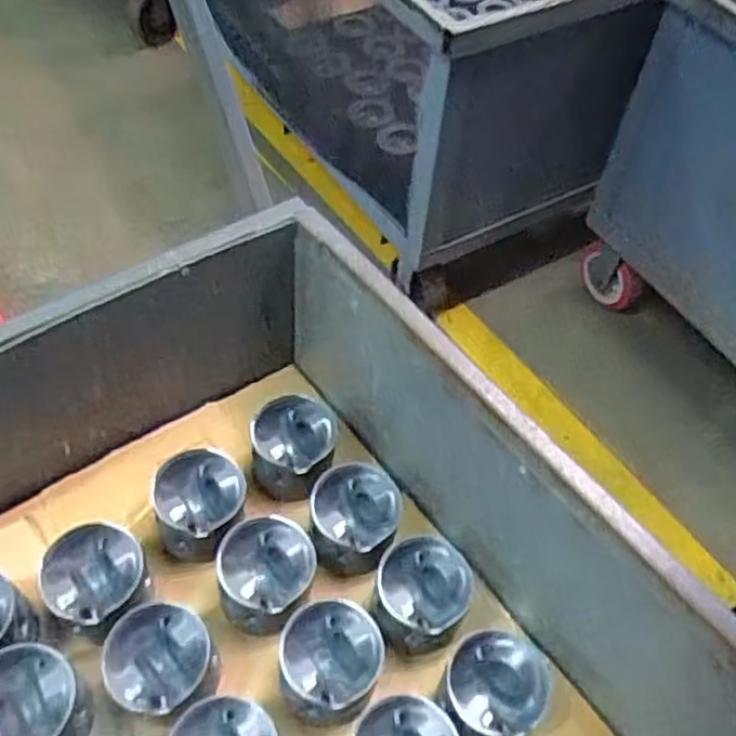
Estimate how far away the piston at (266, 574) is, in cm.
71.9
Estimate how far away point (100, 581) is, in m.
0.659
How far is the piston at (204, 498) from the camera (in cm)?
76.6
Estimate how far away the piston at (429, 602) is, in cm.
72.9
